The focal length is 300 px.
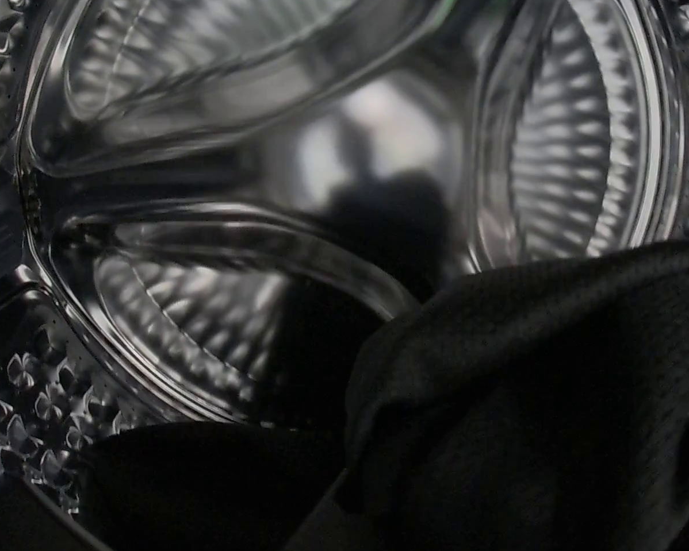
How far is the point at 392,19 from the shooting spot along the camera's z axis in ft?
0.35

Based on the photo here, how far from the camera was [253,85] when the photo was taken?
0.398 feet

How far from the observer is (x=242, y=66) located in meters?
0.12

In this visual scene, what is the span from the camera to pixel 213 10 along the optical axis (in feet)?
0.40

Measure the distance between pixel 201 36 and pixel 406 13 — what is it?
0.348ft

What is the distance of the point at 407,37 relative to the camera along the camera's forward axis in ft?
0.36

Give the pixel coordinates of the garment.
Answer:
[585,403]

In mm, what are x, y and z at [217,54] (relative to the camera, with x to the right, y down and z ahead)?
(-70, -106, 124)

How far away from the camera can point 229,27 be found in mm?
122

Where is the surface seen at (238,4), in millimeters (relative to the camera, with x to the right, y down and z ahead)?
(-65, -136, 120)

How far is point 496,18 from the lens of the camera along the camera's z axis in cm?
10.5

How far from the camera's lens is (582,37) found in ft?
0.39

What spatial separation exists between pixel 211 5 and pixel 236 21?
2.3cm

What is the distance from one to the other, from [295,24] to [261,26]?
18 mm
